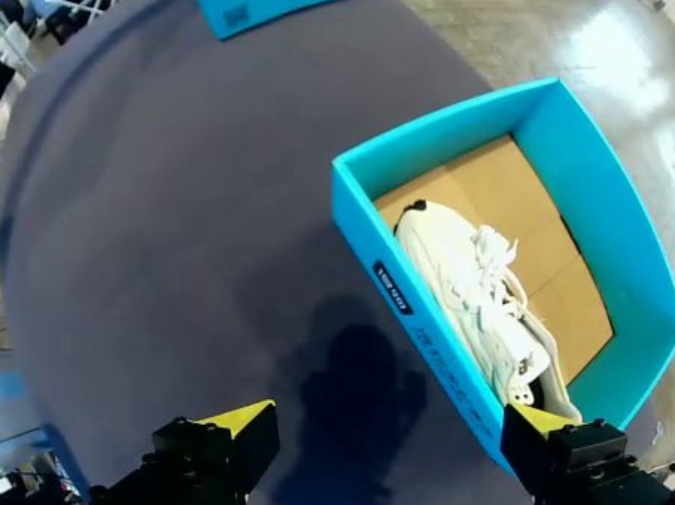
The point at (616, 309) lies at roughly 13 inches from the camera.
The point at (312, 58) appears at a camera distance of 17 inches.
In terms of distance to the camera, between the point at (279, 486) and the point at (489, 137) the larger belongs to the point at (489, 137).
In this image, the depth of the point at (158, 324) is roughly 14 inches.
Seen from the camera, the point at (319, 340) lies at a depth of 13 inches.
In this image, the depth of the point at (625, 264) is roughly 11 inches.
